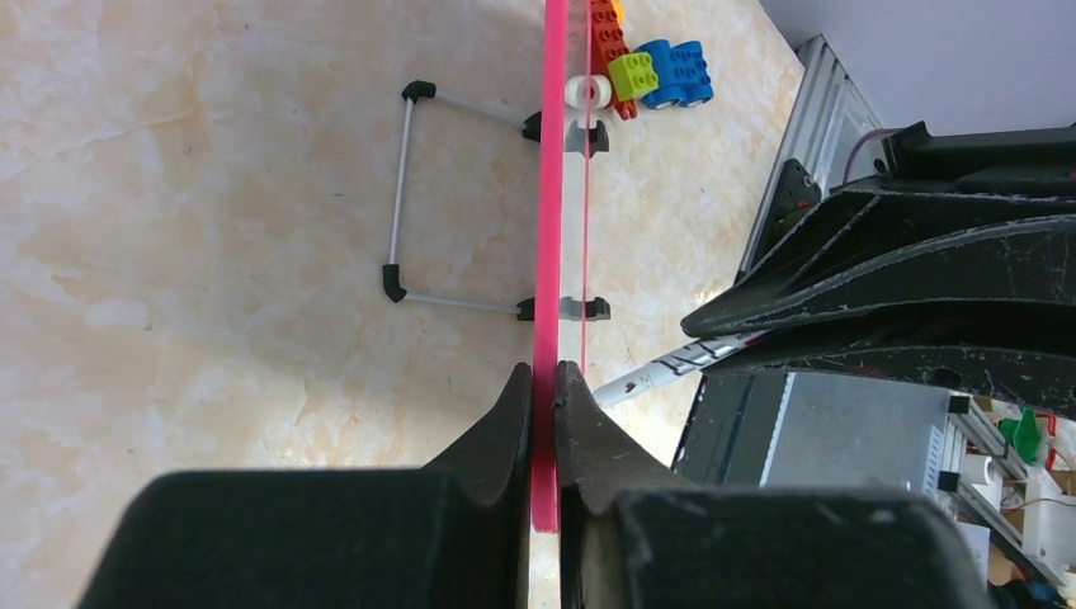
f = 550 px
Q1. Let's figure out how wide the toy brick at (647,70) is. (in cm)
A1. 3.9 centimeters

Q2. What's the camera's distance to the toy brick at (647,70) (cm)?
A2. 46.4 centimeters

